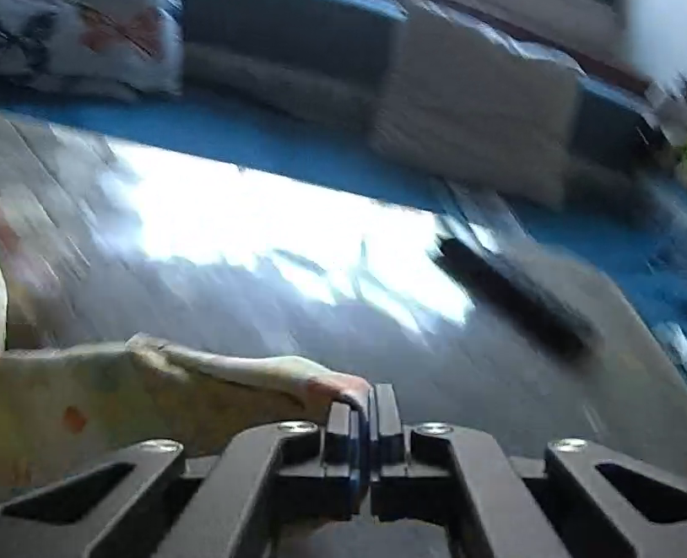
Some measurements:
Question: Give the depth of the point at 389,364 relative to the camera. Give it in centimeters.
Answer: Looking through the camera, the point at 389,364 is about 37.8 centimeters away.

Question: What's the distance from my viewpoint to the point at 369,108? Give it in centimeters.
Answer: Seen from the camera, the point at 369,108 lies at a depth of 175.8 centimeters.

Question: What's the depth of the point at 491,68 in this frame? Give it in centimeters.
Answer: In camera coordinates, the point at 491,68 has a depth of 166.6 centimeters.

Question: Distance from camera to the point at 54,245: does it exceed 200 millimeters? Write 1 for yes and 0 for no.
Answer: 1

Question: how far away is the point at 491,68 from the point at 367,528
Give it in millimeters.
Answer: Going straight from the point at 367,528 to the point at 491,68 covers 1618 millimeters.

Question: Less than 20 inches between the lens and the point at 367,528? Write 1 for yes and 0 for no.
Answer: 1

